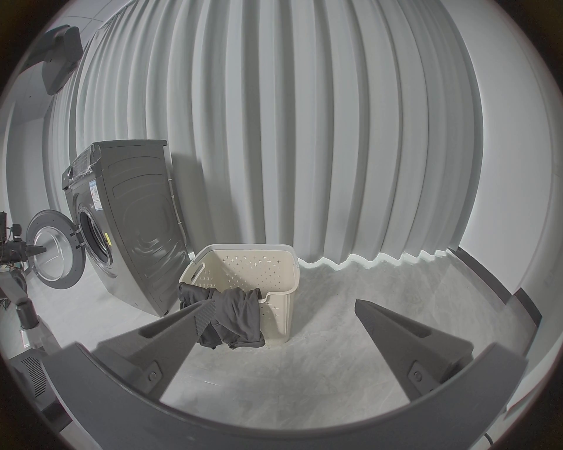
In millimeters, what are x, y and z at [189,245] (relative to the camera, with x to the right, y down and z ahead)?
(-656, 151, 980)

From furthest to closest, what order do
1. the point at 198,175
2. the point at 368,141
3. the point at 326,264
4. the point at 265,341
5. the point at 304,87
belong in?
the point at 326,264 → the point at 198,175 → the point at 368,141 → the point at 304,87 → the point at 265,341

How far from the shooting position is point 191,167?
0.840m

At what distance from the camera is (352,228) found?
91.4 centimetres

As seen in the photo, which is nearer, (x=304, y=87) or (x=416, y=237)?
(x=304, y=87)

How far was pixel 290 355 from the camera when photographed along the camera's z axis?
1.630 feet

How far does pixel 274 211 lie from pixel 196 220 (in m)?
0.545

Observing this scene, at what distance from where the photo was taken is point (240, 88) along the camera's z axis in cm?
59.3

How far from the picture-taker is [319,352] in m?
0.499

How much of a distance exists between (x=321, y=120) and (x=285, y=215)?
0.556 metres

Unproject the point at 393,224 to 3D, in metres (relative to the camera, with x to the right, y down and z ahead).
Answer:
(0.772, 0.002, 0.906)

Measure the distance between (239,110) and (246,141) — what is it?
170mm

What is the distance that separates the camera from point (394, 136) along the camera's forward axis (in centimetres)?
64.5

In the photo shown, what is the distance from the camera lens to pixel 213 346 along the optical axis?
408 millimetres

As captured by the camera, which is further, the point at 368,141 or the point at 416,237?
the point at 416,237

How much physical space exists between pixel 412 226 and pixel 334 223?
0.607 m

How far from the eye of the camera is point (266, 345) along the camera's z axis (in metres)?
0.538

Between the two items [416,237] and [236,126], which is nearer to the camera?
[236,126]

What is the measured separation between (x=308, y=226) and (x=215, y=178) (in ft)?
2.047

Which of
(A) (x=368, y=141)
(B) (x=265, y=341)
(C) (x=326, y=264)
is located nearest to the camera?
(B) (x=265, y=341)

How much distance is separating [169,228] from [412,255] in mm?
1660

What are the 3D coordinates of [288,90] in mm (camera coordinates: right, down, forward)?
(32, -692, 624)

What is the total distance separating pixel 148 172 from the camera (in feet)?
1.775
